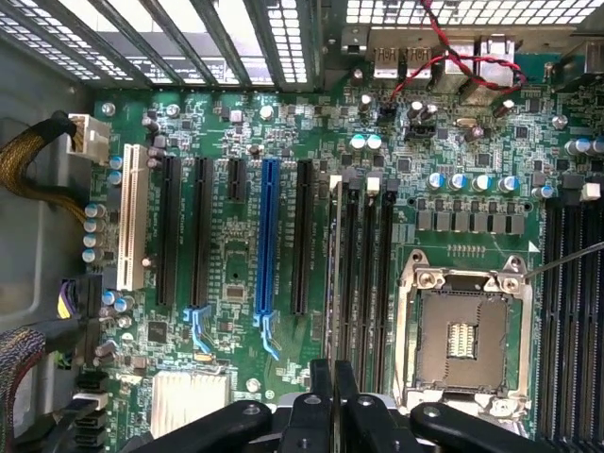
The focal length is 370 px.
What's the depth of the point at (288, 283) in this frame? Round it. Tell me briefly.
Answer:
The point at (288, 283) sits about 9 inches away.
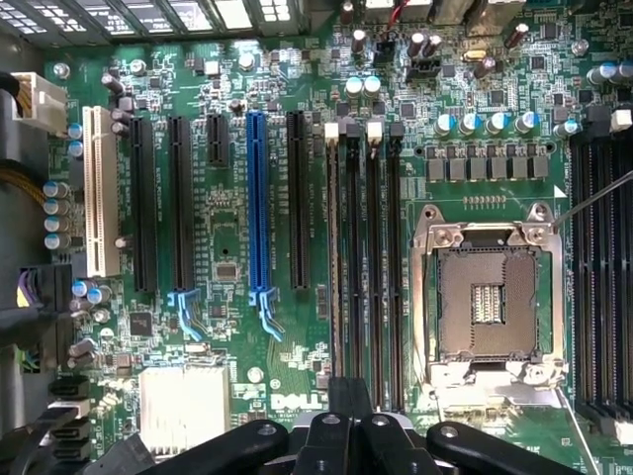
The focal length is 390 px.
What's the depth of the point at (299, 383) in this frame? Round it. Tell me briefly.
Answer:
The point at (299, 383) sits about 8 inches away.
